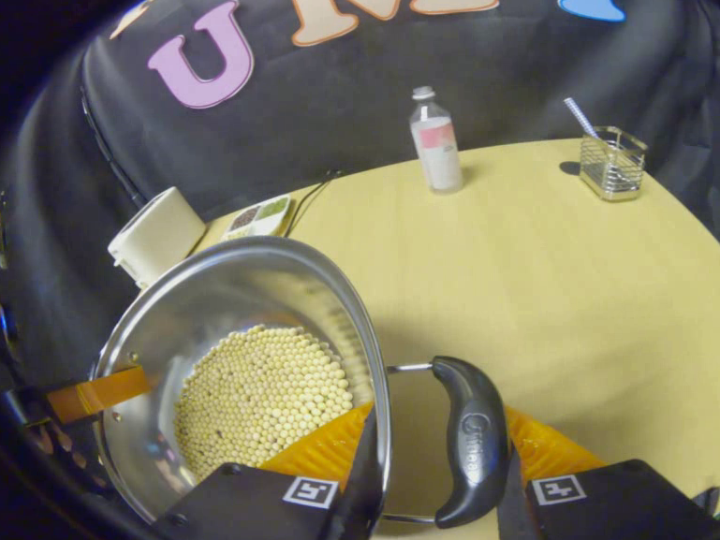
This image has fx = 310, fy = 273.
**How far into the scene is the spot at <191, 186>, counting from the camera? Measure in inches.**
28.0

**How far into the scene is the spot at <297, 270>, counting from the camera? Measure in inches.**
7.5

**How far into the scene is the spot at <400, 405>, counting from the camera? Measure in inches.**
9.7

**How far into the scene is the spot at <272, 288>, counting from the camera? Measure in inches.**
8.6

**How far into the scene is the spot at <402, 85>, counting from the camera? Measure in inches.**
18.6

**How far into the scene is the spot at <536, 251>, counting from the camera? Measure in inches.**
12.4

